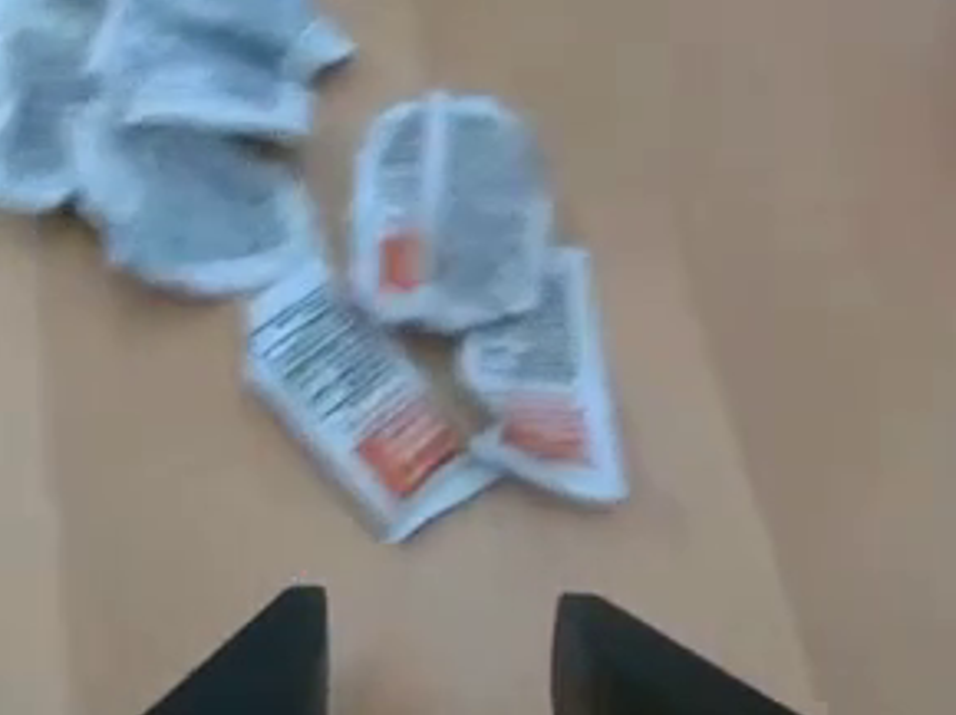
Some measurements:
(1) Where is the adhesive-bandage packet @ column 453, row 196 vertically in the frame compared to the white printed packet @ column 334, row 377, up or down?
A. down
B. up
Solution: B. up
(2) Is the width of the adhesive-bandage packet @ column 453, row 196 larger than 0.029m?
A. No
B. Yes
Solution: B. Yes
